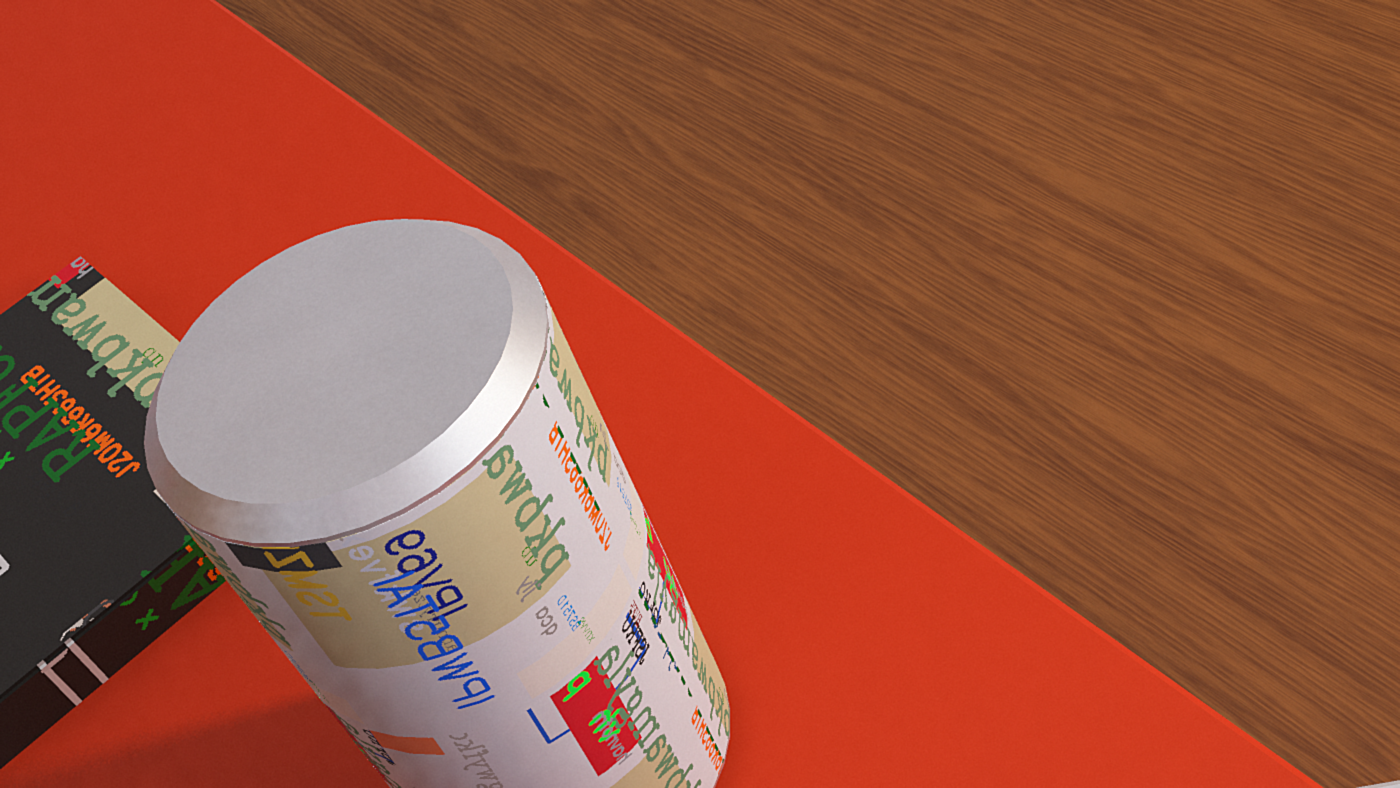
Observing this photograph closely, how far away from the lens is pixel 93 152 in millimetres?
546

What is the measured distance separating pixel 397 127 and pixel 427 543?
1.377m

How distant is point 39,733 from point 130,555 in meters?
0.044

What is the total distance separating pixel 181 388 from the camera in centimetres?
26.8

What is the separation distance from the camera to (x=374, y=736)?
0.291 m

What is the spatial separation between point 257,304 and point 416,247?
0.027 meters

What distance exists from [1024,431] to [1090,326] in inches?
3.99

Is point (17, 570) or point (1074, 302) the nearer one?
point (17, 570)

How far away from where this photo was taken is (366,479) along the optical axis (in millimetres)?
245

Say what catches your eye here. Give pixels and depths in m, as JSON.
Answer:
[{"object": "can", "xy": [436, 517], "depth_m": 0.249}]

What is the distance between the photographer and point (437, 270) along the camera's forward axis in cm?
27.1

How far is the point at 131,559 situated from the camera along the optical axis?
0.399 meters

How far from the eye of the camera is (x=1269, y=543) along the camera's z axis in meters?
1.057

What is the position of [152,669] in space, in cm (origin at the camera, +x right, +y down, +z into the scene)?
(-12.5, 6.3, 39.7)

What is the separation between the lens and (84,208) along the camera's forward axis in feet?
1.729

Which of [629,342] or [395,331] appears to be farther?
[629,342]

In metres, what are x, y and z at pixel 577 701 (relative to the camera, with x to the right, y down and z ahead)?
(-0.020, 0.051, 0.289)

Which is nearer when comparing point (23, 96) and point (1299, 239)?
point (23, 96)
